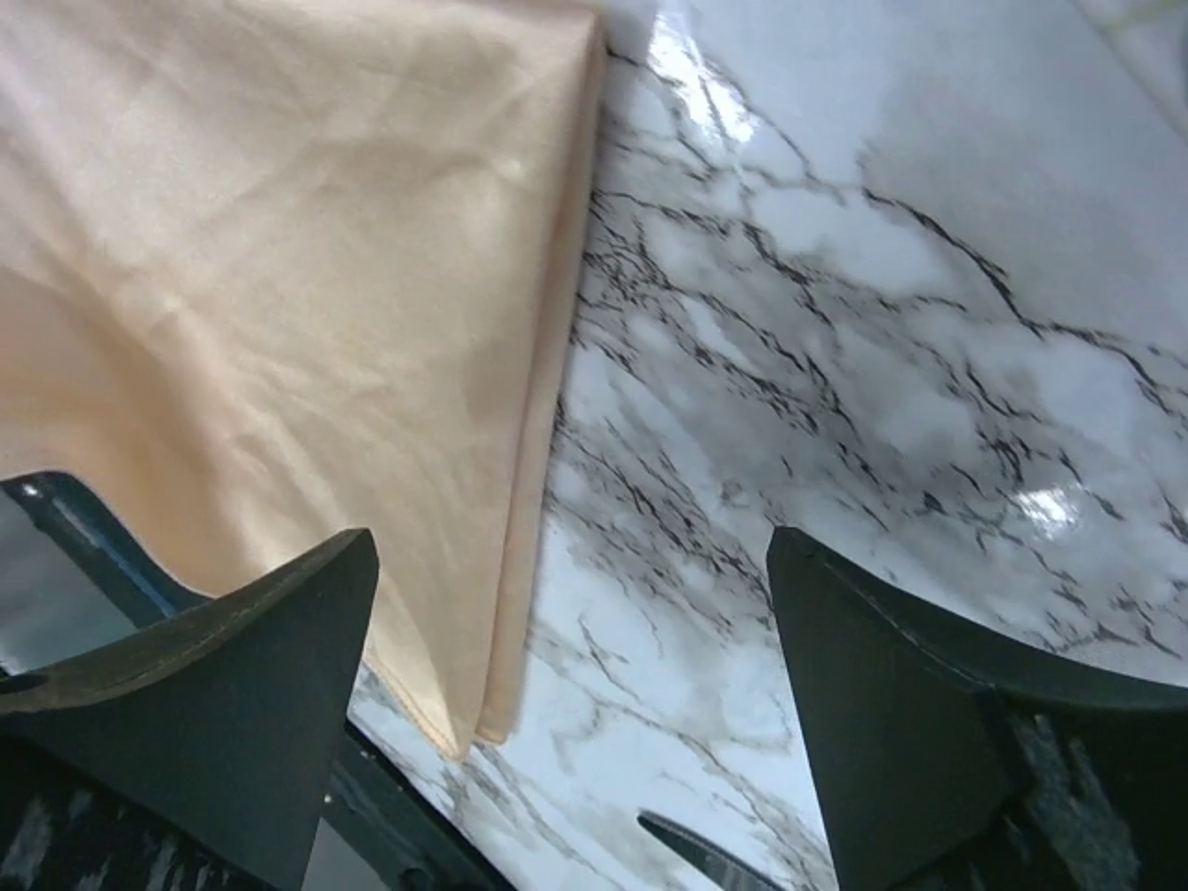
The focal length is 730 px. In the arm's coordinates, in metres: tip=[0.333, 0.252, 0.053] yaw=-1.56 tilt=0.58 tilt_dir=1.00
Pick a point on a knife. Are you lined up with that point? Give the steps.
Knife: at (715, 864)
Going straight down, the gripper lands at: (645, 459)
Error right in the image ≈ 0.030 m
Error up in the image ≈ -0.167 m
Image right, in the arm's axes = (cos(yaw), sin(yaw)) = (cos(-1.56), sin(-1.56)) = (0.011, -1.000)
Image up, in the arm's axes = (-sin(yaw), cos(yaw)) = (1.000, 0.011)
Move = error right · image right + error up · image up = 0.030 · (0.011, -1.000) + (-0.167) · (1.000, 0.011) = (-0.167, -0.032) m
New position = tip + move = (0.333, 0.252) + (-0.167, -0.032) = (0.166, 0.220) m
Distance to move = √((-0.167)² + (-0.032)²) = 0.170 m
Lined up (within 0.02 m)? 0.170 ≥ 0.02, so no
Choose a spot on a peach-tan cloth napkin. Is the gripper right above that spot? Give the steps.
Peach-tan cloth napkin: at (290, 218)
Going straight down, the gripper lands at: (645, 459)
Error right in the image ≈ -0.105 m
Error up in the image ≈ 0.045 m
Image right, in the arm's axes = (cos(yaw), sin(yaw)) = (cos(-1.56), sin(-1.56)) = (0.011, -1.000)
Image up, in the arm's axes = (-sin(yaw), cos(yaw)) = (1.000, 0.011)
Move = error right · image right + error up · image up = -0.105 · (0.011, -1.000) + 0.045 · (1.000, 0.011) = (0.044, 0.105) m
New position = tip + move = (0.333, 0.252) + (0.044, 0.105) = (0.377, 0.357) m
Distance to move = √(0.044² + 0.105²) = 0.114 m
Lined up (within 0.02 m)? 0.114 ≥ 0.02, so no
